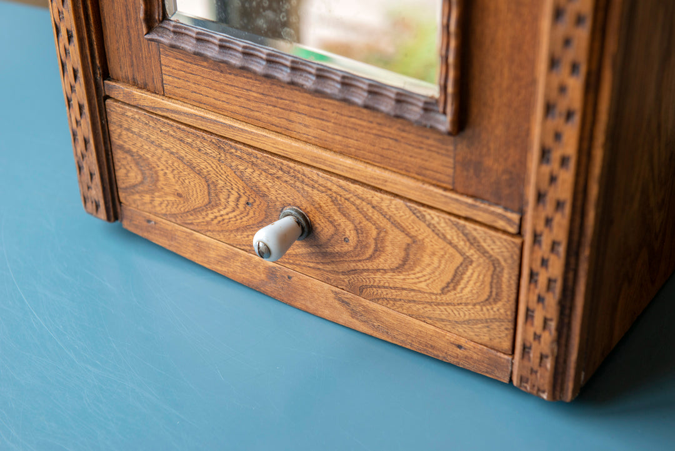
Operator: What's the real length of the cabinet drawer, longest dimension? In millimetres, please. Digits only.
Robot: 200
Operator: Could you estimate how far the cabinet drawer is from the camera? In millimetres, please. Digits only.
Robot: 527
